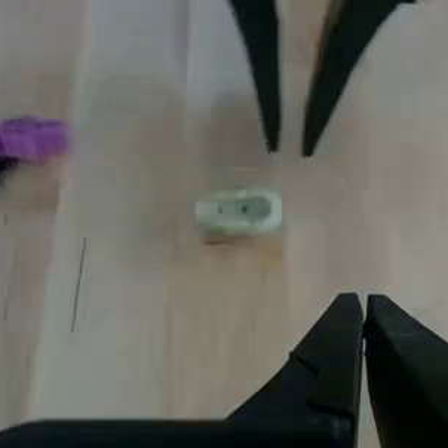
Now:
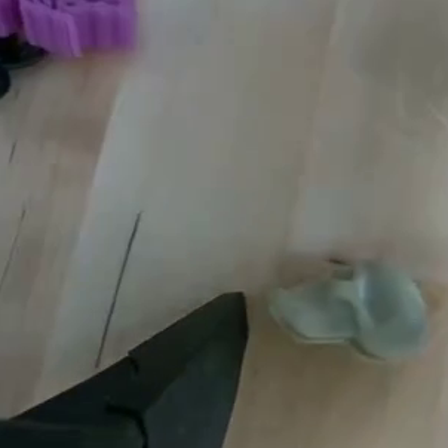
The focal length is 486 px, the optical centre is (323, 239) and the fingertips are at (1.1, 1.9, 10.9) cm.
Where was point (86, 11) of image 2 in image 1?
[38, 133]
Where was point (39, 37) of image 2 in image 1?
[14, 151]
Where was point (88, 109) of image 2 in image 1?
[45, 188]
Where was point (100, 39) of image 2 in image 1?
[47, 147]
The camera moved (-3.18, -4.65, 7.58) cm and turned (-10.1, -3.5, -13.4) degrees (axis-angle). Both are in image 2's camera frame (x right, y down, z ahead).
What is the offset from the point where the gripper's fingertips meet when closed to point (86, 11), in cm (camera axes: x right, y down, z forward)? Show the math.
Match in image 1: (38, 133)
Lens distortion: small
Corrected for the turn = (38, 133) rotated by (10.1, 3.5, 13.4) degrees = (102, -19)
Parallax in y = -19 - 11 = -30 px
Pixels from centre = -19 - 239 = -258 px
Depth = (focal length · move down - pixels from centre · move ahead) / parallax = (486 · (-4.65) - (-258) · 7.58) / (-30) = (-2259.9 - (-1955.64)) / (-30) = -304.26 / (-30) = 10.1 cm
Right of the camera = (x - centre x) · depth / focal length = (86 - 323) · 10.1 / 486 = -4.9 cm
Down from the camera = (y - centre y) · depth / focal length = (11 - 239) · 10.1 / 486 = -4.7 cm
Offset = (right, down, depth) - fingertips = (-4.9, -4.7, 10.1) - (1.1, 1.9, 10.9) = (-6.0, -6.6, -0.8) cm
Between the fingers? no
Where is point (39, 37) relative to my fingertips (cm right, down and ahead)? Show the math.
Match in image 1: (14, 151)
Lens distortion: small
Corrected for the turn = (14, 151) rotated by (10.1, 3.5, 13.4) degrees = (76, -5)
Parallax in y = -5 - 37 = -42 px
Pixels from centre = -5 - 239 = -244 px
Depth = (focal length · move down - pixels from centre · move ahead) / parallax = (486 · (-4.65) - (-244) · 7.58) / (-42) = (-2259.9 - (-1849.52)) / (-42) = -410.38 / (-42) = 9.8 cm
Right of the camera = (x - centre x) · depth / focal length = (39 - 323) · 9.8 / 486 = -5.7 cm
Down from the camera = (y - centre y) · depth / focal length = (37 - 239) · 9.8 / 486 = -4.1 cm
Offset = (right, down, depth) - fingertips = (-5.7, -4.1, 9.8) - (1.1, 1.9, 10.9) = (-6.8, -6.0, -1.1) cm
Between the fingers? no
